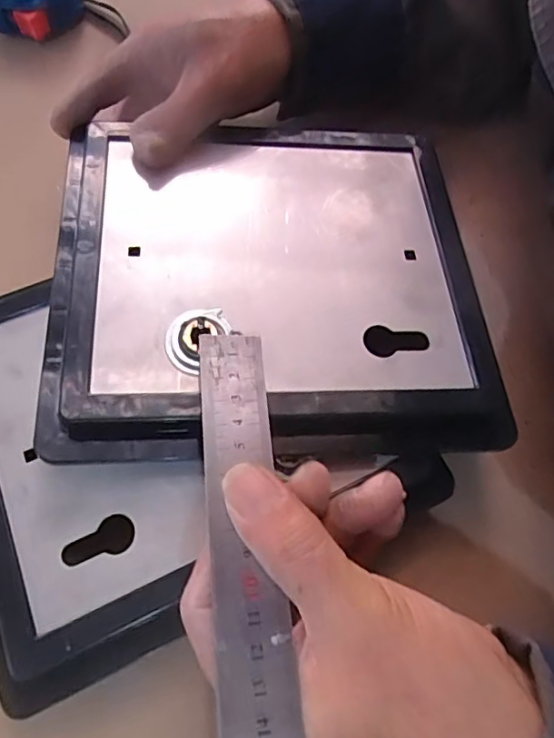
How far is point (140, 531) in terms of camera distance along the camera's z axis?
0.820 ft

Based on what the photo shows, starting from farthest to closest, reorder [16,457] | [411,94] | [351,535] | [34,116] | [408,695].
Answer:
[34,116]
[411,94]
[16,457]
[351,535]
[408,695]

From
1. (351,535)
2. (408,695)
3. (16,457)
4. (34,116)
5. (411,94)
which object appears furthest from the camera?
(34,116)

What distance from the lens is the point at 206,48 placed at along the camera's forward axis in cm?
26.5

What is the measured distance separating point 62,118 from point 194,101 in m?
0.08

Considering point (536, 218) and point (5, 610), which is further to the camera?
point (536, 218)

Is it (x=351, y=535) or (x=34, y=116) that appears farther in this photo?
(x=34, y=116)

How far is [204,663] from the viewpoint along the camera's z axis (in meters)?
0.20

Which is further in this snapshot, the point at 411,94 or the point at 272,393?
the point at 411,94

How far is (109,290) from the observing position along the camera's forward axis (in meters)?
0.25

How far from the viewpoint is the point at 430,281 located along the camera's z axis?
28.4cm

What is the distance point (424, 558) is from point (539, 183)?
0.825ft

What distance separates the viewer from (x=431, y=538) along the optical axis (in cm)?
29.6

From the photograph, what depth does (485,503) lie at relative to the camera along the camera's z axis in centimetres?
30.6

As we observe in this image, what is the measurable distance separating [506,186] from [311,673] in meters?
0.31

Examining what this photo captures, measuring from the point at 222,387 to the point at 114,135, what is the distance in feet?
0.52

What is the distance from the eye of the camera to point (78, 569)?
242 millimetres

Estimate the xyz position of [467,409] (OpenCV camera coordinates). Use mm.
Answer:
(83, 15, 255)

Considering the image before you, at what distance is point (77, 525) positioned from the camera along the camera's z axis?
24.8 cm

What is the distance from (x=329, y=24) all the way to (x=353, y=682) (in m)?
0.30

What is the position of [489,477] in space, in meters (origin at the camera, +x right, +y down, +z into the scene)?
(0.110, 0.054, 0.309)

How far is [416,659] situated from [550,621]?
5.54 inches

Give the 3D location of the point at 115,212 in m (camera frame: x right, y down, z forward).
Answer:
(-0.082, -0.080, 0.266)
